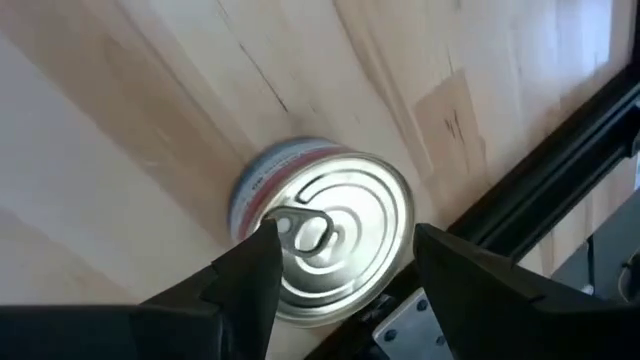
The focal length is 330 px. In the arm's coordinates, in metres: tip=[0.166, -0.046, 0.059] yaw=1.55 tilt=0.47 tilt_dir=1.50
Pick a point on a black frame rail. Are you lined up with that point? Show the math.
Black frame rail: pixel (507, 221)
Spot straight below the gripper: (313, 201)
Gap right in the picture ≈ 0.176 m
Gap up in the picture ≈ -0.064 m
Picture right, in the arm's axes = (cos(yaw), sin(yaw)) = (cos(1.55), sin(1.55)) = (0.021, 1.000)
Picture up, in the arm's axes = (-sin(yaw), cos(yaw)) = (-1.000, 0.021)
Move = gap right × picture right + gap up × picture up = 0.176 × (0.021, 1.000) + (-0.064) × (-1.000, 0.021) = (0.068, 0.175) m
Target = tip + move = (0.166, -0.046) + (0.068, 0.175) = (0.234, 0.129) m
Distance to move = √(0.068² + 0.175²) = 0.188 m
Lined up (within 0.02 m)? 0.188 ≥ 0.02, so no
